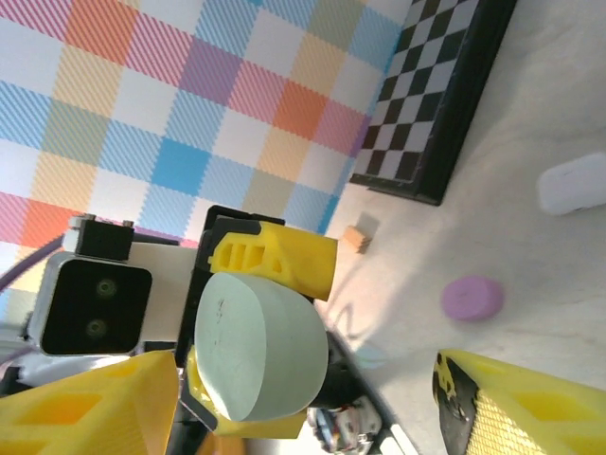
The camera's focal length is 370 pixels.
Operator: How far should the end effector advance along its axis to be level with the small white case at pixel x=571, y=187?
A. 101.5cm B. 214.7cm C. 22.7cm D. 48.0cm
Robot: C
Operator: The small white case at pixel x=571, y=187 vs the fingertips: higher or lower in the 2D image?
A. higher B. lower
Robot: A
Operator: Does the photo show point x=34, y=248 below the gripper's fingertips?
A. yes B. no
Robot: B
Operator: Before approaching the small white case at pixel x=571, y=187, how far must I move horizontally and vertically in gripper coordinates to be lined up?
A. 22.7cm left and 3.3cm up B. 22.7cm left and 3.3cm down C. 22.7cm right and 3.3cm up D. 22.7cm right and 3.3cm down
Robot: D
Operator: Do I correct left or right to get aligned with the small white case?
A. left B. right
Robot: B
